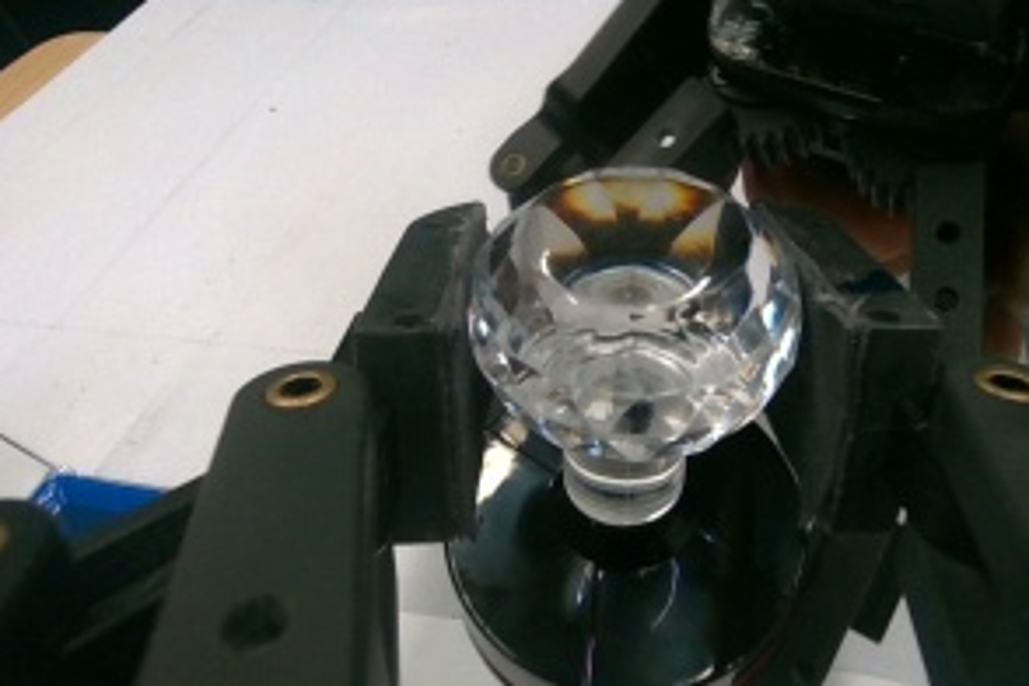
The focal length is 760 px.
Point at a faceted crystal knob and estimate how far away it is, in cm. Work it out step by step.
Position in the image: (635, 295)
Opposite edges: (529, 421), (742, 208)
Size in pixels = sqrt((742 - 529)**2 + (421 - 208)**2) = 301 px
Real size ~ 3.4 cm
Depth = focal length * real size / size in pixels = 760 * 3.4 / 301 = 8.6 cm
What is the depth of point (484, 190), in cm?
31.7
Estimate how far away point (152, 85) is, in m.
0.422
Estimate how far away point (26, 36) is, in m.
1.182
